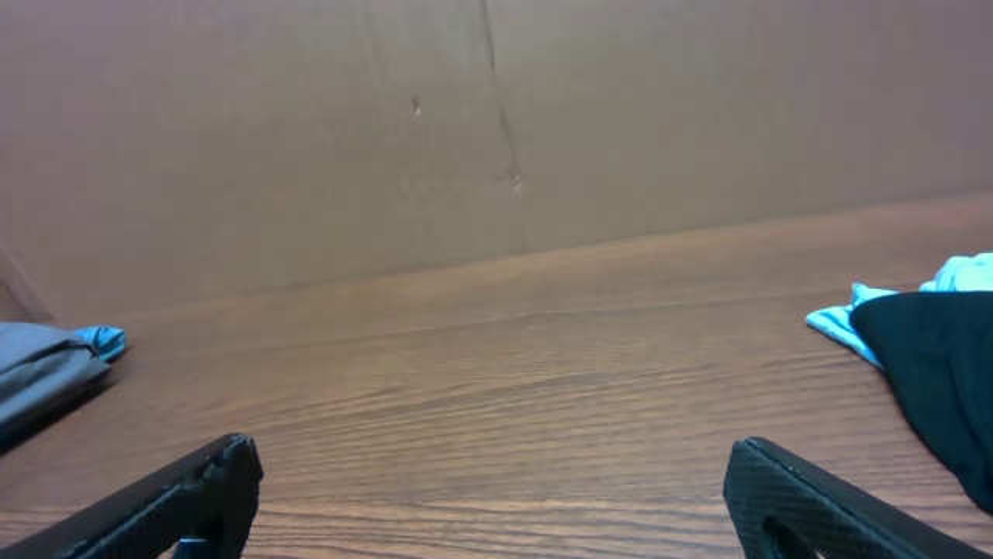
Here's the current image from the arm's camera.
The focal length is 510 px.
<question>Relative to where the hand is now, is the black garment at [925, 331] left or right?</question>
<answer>Right</answer>
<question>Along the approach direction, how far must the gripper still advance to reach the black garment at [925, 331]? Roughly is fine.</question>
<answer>0.21 meters</answer>
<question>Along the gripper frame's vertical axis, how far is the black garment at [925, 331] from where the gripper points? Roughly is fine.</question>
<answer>Down 0.10 meters</answer>
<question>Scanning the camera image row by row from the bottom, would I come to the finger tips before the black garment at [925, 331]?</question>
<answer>Yes</answer>
